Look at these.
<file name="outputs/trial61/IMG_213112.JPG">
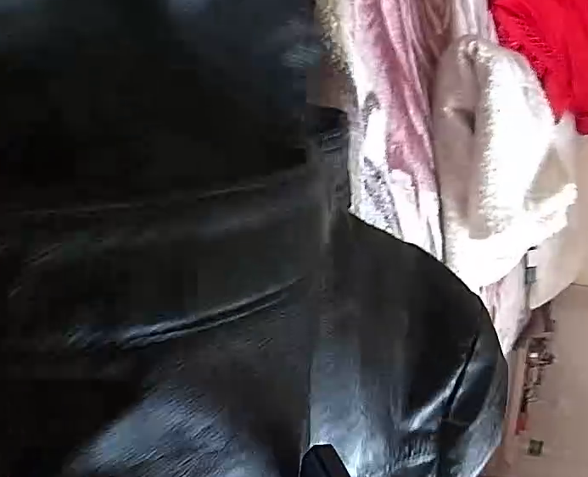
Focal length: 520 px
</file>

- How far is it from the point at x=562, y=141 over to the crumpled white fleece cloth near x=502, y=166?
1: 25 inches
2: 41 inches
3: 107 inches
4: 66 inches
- 2: 41 inches
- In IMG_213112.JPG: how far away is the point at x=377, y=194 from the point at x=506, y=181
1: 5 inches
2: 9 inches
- 2: 9 inches
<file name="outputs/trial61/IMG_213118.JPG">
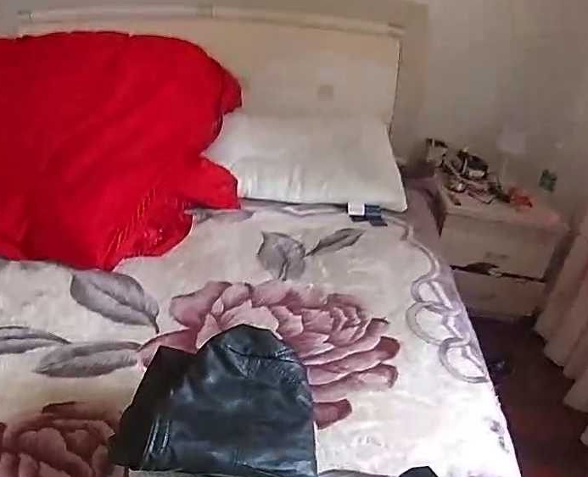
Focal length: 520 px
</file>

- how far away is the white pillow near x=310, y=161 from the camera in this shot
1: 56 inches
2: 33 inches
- 1: 56 inches
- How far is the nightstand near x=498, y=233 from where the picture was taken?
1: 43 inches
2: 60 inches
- 2: 60 inches
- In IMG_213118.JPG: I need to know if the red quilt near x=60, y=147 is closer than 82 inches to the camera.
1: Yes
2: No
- 1: Yes
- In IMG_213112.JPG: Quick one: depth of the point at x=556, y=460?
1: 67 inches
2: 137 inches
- 1: 67 inches
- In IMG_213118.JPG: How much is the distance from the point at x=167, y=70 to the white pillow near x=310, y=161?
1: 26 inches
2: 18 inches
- 2: 18 inches
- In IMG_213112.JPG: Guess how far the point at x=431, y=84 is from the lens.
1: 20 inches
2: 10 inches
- 1: 20 inches
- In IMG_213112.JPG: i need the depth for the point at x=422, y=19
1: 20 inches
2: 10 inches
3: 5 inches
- 1: 20 inches
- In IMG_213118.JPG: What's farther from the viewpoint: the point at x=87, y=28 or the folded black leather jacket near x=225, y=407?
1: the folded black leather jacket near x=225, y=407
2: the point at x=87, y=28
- 2: the point at x=87, y=28
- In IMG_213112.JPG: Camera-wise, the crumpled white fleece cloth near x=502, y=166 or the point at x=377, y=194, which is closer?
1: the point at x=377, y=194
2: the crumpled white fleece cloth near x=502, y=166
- 1: the point at x=377, y=194
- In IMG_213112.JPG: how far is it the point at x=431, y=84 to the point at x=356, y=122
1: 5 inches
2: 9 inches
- 2: 9 inches
